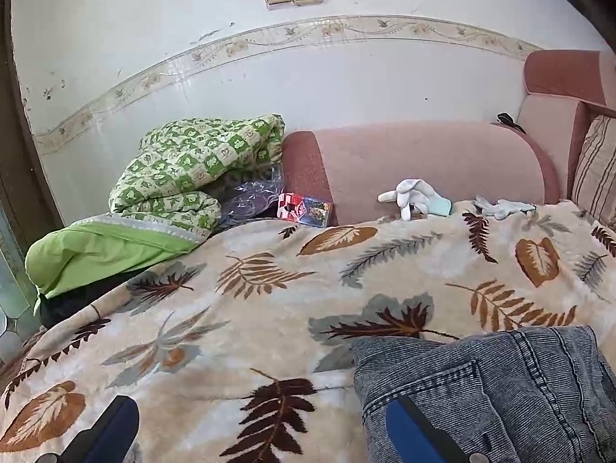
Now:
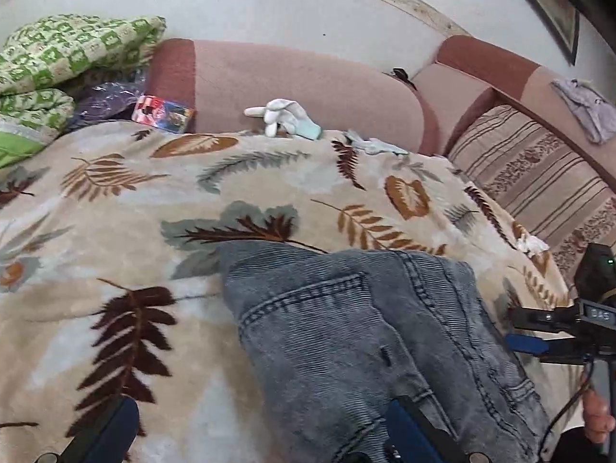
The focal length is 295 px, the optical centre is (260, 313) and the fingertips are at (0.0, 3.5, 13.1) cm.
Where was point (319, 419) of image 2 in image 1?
out of view
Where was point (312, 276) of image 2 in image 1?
[428, 368]
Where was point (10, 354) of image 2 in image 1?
[165, 420]
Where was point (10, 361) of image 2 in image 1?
[165, 425]
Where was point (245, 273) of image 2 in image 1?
[372, 368]
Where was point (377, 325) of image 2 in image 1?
[484, 411]
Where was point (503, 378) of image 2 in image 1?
[612, 453]
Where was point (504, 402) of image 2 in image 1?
out of view
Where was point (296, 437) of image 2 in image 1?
out of view
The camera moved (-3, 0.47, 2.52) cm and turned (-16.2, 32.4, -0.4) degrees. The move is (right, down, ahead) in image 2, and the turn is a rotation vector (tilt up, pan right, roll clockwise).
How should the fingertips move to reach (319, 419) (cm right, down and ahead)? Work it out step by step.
In image 1: out of view, so can't triangulate
Depth by eye ~ 13.0 cm
Right of the camera ~ 2.7 cm
Down from the camera ~ 4.9 cm
From the fingertips = (right, down, depth) - fingertips = (2.7, 4.9, 13.0) - (0.0, 3.5, 13.1) = (2.7, 1.4, -0.1) cm
Would closing now pinch that exact spot? maybe
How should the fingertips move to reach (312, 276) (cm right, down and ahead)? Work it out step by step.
In image 1: (428, 368)
Lens distortion: too large to triangulate
Depth by eye ~ 17.5 cm
Right of the camera = (x - centre x) * depth / focal length = (312 - 260) * 17.5 / 295 = 3.1 cm
Down from the camera = (y - centre y) * depth / focal length = (276 - 313) * 17.5 / 295 = -2.2 cm
From the fingertips = (right, down, depth) - fingertips = (3.1, -2.2, 17.5) - (0.0, 3.5, 13.1) = (3.1, -5.7, 4.4) cm
Would closing now pinch that exact spot? no
